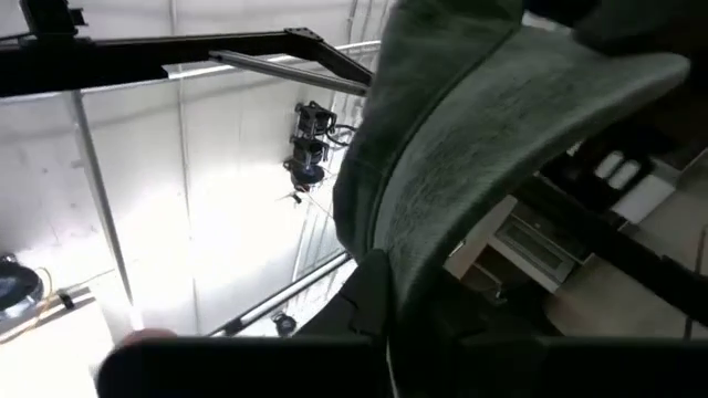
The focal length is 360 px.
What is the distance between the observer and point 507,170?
77 mm

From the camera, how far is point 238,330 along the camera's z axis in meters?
2.71

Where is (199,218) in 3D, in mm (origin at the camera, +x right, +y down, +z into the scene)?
(-1307, 143, 2987)

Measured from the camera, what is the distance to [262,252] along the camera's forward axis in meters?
3.83

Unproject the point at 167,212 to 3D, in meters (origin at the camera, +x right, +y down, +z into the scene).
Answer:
(-1.447, 0.089, 2.737)

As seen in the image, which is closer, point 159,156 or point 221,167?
point 159,156

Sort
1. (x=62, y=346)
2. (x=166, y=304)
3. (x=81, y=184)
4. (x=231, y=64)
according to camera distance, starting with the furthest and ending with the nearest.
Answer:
(x=166, y=304), (x=62, y=346), (x=81, y=184), (x=231, y=64)

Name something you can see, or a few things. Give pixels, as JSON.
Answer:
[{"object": "hat", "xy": [487, 133]}]

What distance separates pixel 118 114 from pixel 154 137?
0.27 m

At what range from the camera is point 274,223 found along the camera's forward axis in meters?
3.68

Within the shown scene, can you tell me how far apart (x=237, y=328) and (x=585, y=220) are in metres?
2.70

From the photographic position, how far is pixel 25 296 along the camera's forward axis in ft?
6.74

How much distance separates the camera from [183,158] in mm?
2561

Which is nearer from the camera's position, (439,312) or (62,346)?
(439,312)

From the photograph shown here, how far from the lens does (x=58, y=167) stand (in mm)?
2052

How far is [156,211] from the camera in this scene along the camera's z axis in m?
2.66

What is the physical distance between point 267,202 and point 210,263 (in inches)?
30.85

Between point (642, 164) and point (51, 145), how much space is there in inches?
101.38
